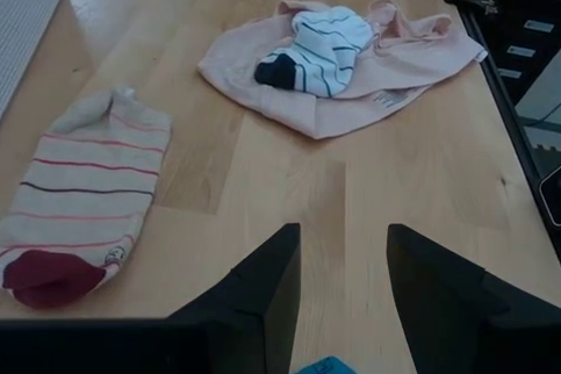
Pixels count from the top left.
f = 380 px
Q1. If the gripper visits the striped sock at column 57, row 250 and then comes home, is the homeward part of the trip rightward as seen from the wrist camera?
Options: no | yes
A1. yes

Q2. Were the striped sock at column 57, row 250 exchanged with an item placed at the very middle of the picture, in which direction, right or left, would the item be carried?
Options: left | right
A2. left

